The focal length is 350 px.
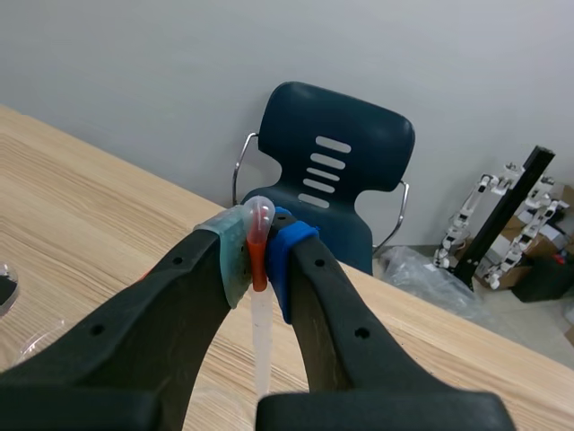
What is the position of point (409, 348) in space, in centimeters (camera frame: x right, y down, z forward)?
(13.6, 15.7, 40.4)

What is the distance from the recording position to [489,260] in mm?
1683

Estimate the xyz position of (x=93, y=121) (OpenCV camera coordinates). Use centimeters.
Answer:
(-56.9, -26.3, 99.7)

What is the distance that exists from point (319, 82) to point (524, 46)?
72.7 centimetres

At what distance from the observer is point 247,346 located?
1.169 feet

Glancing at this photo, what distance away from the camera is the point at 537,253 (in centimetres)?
169.1

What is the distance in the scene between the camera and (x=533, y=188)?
1407 mm

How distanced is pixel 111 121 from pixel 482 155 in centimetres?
139.1

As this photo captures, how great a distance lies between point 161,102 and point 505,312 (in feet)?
5.69

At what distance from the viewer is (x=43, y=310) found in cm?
33.0

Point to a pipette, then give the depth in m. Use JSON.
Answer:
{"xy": [261, 337], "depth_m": 0.129}

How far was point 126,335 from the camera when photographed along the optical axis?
2.42 inches

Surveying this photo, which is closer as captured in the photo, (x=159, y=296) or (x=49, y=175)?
(x=159, y=296)

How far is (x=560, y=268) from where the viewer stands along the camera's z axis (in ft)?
5.30

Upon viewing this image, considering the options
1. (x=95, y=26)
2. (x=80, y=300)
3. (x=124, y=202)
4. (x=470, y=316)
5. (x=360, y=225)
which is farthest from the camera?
(x=470, y=316)

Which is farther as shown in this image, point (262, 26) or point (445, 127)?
point (445, 127)

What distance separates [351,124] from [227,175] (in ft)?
1.51

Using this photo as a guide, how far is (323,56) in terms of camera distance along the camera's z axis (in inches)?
41.12
